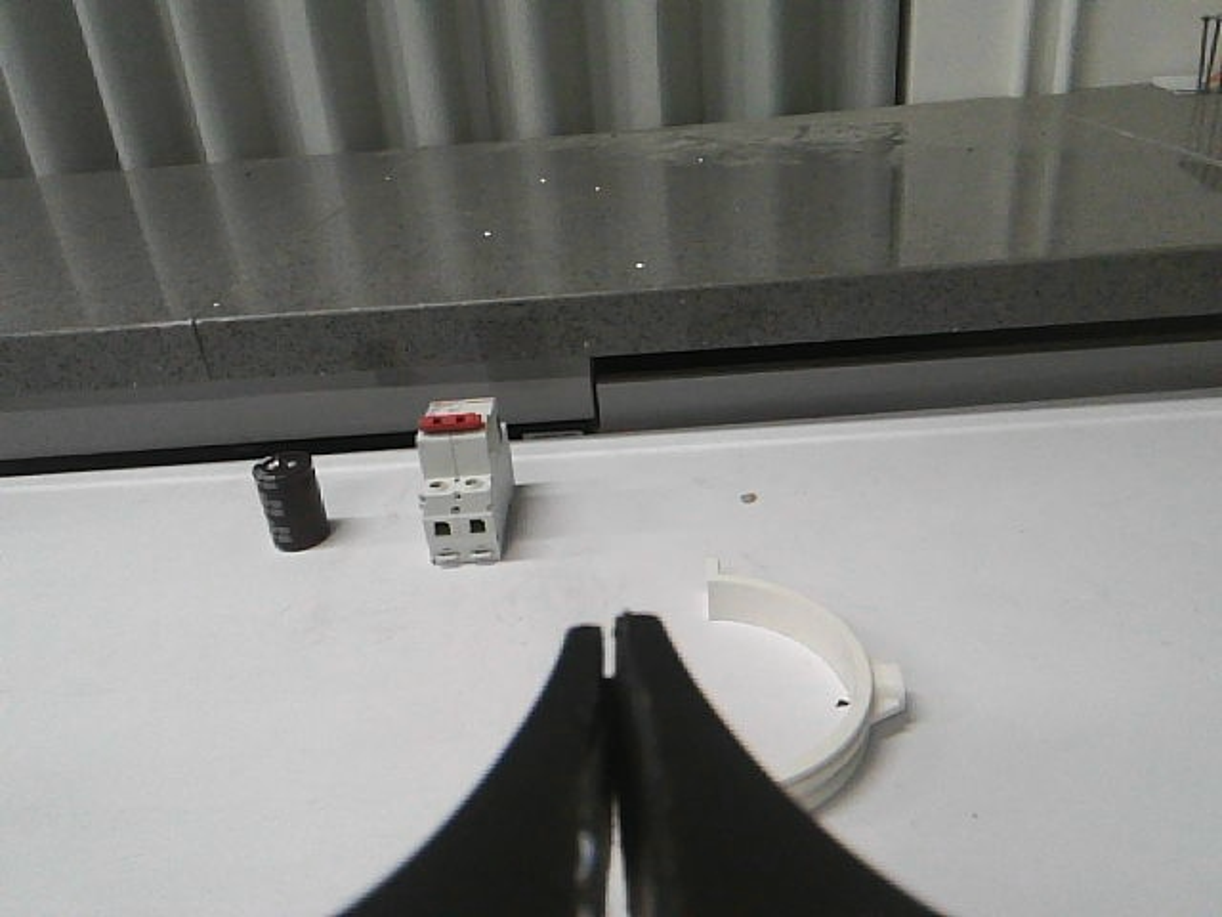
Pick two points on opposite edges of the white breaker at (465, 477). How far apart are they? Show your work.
Physical size ≈ 8.3 cm
Endpoints: (461, 399), (471, 561)
Size in the image = √((471 − 461)² + (561 − 399)²) = 162 px
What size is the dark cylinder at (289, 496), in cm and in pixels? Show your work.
Physical size ≈ 5.3 cm
Endpoints: (278, 453), (304, 549)
Size in the image = √((304 − 278)² + (549 − 453)²) = 99 px
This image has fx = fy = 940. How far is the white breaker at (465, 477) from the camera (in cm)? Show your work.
Distance from the camera = focal length × physical size ÷ size in the image = 940 × 8.3 ÷ 162 = 48.2 cm
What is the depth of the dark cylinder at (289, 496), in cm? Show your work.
Distance from the camera = focal length × physical size ÷ size in the image = 940 × 5.3 ÷ 99 = 50.3 cm
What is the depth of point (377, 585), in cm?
46.7
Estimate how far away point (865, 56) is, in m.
1.059
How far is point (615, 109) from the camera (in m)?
1.068
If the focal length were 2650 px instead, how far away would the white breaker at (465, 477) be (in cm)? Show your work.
Distance from the camera = focal length × physical size ÷ size in the image = 2650 × 8.3 ÷ 162 = 135.8 cm
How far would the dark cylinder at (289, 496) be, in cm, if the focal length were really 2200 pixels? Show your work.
Distance from the camera = focal length × physical size ÷ size in the image = 2200 × 5.3 ÷ 99 = 117.8 cm
